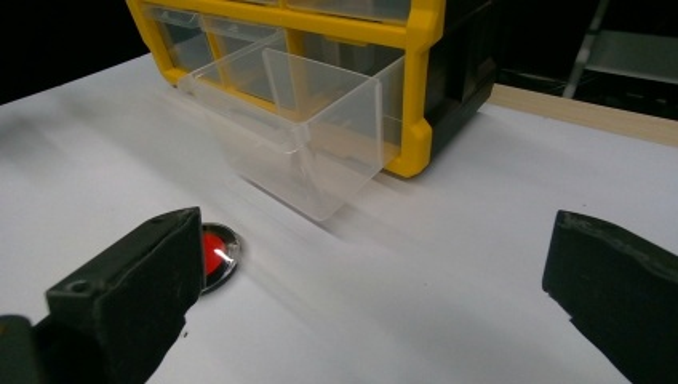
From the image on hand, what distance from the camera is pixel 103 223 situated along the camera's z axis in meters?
0.286

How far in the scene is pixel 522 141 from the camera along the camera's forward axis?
317 millimetres

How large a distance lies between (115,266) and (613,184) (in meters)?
0.325

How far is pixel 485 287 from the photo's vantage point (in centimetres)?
21.1

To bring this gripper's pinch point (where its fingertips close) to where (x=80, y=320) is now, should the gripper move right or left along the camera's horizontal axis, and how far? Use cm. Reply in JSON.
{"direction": "left", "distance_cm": 4.9}

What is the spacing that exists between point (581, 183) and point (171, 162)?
364 mm

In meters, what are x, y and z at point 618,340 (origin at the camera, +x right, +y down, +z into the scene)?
(0.053, 0.028, 0.065)

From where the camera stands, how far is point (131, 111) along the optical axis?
438 millimetres

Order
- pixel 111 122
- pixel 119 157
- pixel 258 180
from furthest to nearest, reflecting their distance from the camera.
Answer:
1. pixel 111 122
2. pixel 119 157
3. pixel 258 180

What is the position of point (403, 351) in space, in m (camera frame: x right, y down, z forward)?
(0.035, 0.086, 0.187)

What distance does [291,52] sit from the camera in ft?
0.976

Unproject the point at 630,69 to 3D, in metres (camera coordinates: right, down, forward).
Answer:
(1.041, -0.435, 1.229)

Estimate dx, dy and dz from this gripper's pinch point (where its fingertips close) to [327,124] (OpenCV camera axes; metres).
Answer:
(-0.015, -0.044, 0.081)

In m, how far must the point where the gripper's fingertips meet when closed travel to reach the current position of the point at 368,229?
0.144

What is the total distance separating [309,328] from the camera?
7.97 inches

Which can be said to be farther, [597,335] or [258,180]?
[258,180]

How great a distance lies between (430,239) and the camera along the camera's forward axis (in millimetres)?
243

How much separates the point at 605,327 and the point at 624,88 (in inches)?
73.67

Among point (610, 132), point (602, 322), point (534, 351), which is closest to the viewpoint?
point (602, 322)

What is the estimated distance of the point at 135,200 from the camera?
0.304 m

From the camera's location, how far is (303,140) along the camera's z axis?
18.2 cm

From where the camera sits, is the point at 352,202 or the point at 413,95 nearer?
the point at 413,95

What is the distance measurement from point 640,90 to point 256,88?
177.5 cm

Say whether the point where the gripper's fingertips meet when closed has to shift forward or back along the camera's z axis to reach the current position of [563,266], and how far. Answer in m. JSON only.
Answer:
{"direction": "back", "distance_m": 0.039}

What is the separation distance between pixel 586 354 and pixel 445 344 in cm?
7.0

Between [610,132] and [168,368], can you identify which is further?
[610,132]

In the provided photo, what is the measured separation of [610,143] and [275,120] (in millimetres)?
299
